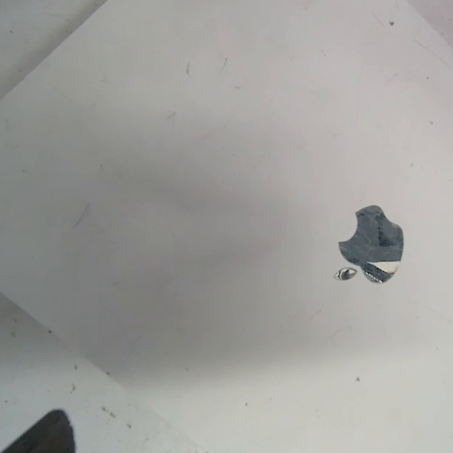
Q: Compute the depth of the dark apple logo in camera coordinates.
a: 8.7 centimeters
b: 4.1 centimeters
c: 18.4 centimeters
A: c
Q: Find the true width of the dark apple logo.
a: 0.6 centimeters
b: 2.5 centimeters
c: 5.3 centimeters
d: 1.2 centimeters
A: b
